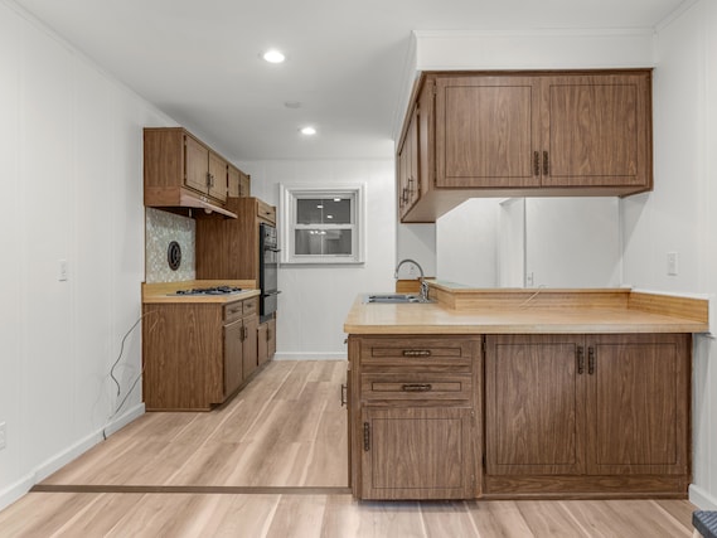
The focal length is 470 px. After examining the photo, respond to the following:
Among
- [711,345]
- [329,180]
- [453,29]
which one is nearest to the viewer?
[711,345]

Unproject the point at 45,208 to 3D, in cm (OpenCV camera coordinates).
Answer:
(-171, -33, 262)

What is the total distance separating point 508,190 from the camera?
265 centimetres

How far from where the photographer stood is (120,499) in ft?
7.66

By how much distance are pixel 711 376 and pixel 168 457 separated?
2.92m

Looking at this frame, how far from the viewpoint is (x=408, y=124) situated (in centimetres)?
347

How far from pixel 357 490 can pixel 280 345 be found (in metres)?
3.71

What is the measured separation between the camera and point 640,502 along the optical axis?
2196 millimetres

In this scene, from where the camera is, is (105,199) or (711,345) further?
(105,199)

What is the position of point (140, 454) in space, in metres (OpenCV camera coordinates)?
(-1.33, 1.13, 2.90)

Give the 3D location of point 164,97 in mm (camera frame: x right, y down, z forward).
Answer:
(-1510, -1336, 3698)

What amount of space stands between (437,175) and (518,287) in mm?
862

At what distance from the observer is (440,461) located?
2.12 metres

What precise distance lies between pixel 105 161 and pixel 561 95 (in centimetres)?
291

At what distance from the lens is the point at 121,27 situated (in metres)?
2.64

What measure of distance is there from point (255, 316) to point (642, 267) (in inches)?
135

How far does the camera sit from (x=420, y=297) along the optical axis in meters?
3.71

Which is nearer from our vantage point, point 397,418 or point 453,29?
point 397,418

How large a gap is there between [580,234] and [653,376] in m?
0.98

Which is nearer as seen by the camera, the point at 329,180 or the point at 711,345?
the point at 711,345

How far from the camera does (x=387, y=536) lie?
1963 millimetres

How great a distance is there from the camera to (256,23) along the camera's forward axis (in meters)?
2.58

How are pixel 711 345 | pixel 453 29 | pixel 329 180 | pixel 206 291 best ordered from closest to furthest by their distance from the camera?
pixel 711 345, pixel 453 29, pixel 206 291, pixel 329 180
